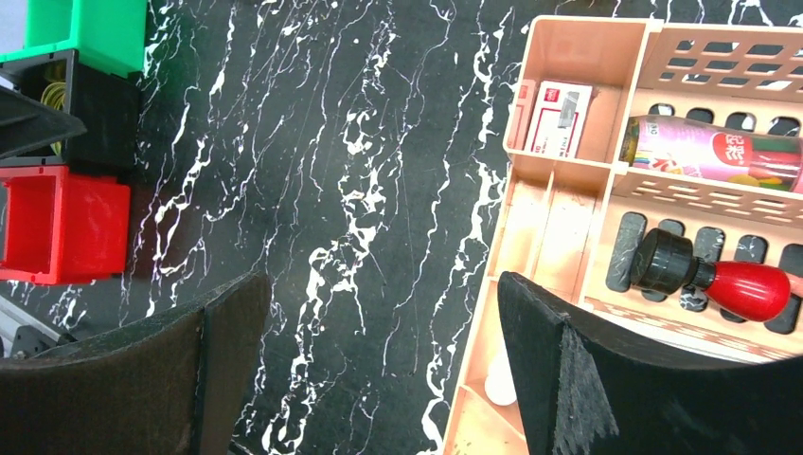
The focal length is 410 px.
I need the red bin seen at column 65, row 208 at the peach plastic compartment tray seen at column 573, row 196. Do I move it left or right in the picture?
(A) left (B) right
(B) right
The spot occupied by the black cap seen at column 665, row 267 is where the peach plastic compartment tray seen at column 573, row 196 needs to end up; what move in the camera's left/right, up/down and forward/back directions gets it there?
(A) left: 1.4 inches / up: 1.9 inches / back: 2.0 inches (B) right: 1.4 inches / up: 1.9 inches / back: 2.0 inches (C) left: 1.4 inches / down: 1.9 inches / back: 2.0 inches (D) right: 1.4 inches / down: 1.9 inches / back: 2.0 inches
(D) right: 1.4 inches / down: 1.9 inches / back: 2.0 inches
From the camera's point of view, does the black cap seen at column 665, row 267 need to move closer or farther to get to the red bin seen at column 65, row 208?
(A) farther (B) closer
(A) farther
